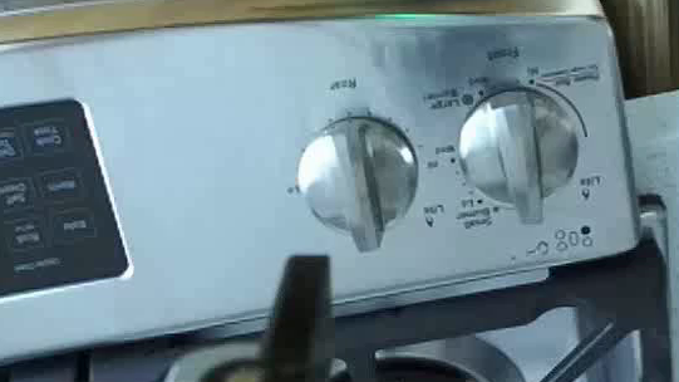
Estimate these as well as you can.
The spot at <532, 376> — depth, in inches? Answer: 18.7 in.
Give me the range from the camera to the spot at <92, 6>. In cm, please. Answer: 41.5 cm.
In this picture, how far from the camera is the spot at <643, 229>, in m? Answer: 0.419 m.
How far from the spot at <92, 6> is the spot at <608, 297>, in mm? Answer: 264 mm.
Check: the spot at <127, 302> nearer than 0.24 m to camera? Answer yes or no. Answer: No.
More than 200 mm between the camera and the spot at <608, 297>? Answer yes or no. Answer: Yes.
